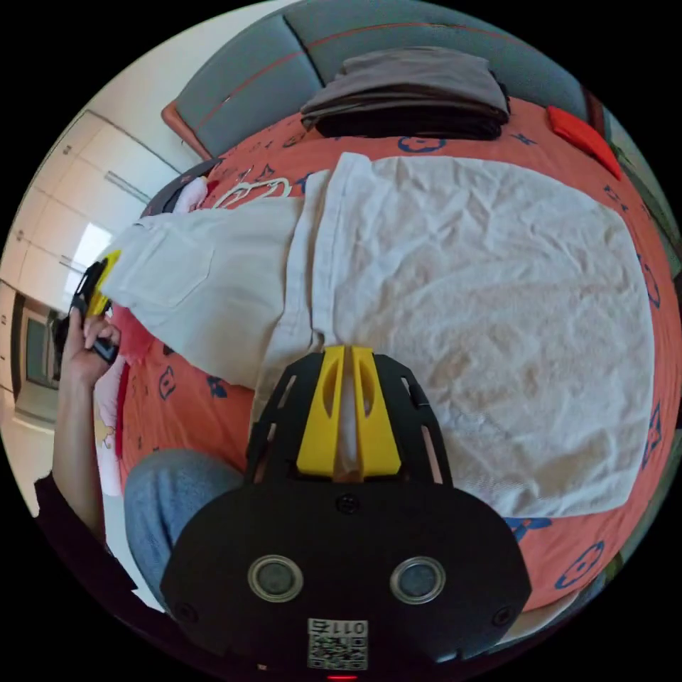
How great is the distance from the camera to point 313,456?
6.1 centimetres

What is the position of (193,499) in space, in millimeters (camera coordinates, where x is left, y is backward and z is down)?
(106, -94, 107)

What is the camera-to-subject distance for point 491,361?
0.321ft

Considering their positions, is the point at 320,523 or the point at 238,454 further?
the point at 238,454

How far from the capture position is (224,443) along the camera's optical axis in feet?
0.609

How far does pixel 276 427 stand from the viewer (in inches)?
2.75

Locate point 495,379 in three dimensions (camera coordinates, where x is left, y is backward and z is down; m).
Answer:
(-0.089, -0.096, 0.018)

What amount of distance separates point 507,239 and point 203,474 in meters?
0.293

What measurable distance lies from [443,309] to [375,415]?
83mm

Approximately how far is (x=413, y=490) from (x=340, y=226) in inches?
6.98

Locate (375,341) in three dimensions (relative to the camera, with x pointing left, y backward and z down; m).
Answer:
(-0.022, -0.129, -0.005)

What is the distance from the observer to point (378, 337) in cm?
12.8

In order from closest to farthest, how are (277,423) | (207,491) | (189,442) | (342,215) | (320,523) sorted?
1. (320,523)
2. (277,423)
3. (207,491)
4. (342,215)
5. (189,442)

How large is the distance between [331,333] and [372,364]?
51mm

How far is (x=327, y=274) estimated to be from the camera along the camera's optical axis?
0.146m

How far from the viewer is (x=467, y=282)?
0.111m

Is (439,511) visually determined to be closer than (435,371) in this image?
Yes

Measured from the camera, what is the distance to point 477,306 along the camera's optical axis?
0.351ft

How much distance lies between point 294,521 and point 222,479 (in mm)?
138

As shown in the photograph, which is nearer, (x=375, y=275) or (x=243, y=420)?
(x=375, y=275)

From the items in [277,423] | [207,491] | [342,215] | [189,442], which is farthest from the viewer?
[189,442]

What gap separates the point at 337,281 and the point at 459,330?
9.3cm

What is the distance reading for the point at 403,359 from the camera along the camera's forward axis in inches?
4.77
